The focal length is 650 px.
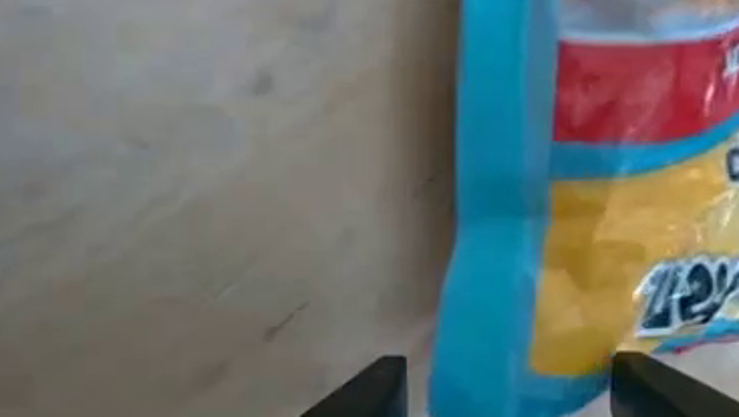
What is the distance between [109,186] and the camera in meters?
0.09

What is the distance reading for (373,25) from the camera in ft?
0.36

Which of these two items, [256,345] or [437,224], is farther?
[437,224]

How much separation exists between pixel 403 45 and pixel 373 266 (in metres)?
0.04

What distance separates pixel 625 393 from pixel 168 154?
0.243 ft

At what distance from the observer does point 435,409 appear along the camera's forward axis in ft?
0.33

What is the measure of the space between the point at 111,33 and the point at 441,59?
0.183ft

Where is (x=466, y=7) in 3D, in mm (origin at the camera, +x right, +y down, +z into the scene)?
(15, -30, 99)

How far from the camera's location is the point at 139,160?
8.9 centimetres

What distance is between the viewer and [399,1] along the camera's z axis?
0.369 feet

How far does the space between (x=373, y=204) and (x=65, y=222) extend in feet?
0.15

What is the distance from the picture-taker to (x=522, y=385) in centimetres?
9.5

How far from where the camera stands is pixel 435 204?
121 mm

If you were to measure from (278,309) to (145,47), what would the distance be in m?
0.04

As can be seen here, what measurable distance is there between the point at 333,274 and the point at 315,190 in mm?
14

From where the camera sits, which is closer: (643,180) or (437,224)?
(643,180)

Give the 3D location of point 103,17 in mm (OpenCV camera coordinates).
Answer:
(-32, -23, 86)

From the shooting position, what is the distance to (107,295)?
0.288ft

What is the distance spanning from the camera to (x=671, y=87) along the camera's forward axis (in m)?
0.10

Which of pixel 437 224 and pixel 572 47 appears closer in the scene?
pixel 572 47

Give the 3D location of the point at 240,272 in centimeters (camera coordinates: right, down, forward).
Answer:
(-1.9, 1.0, 9.9)
